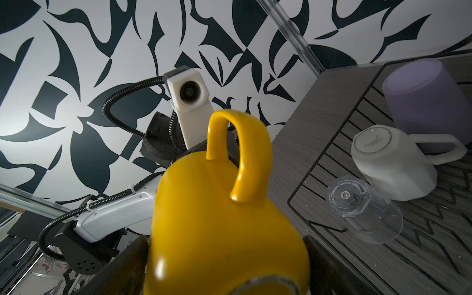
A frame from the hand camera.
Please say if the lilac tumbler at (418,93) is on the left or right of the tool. right
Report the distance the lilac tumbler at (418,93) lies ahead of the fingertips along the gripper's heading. approx. 16.5 cm
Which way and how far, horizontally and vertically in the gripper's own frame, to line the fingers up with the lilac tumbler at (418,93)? right: 25.1 cm, up: 5.1 cm
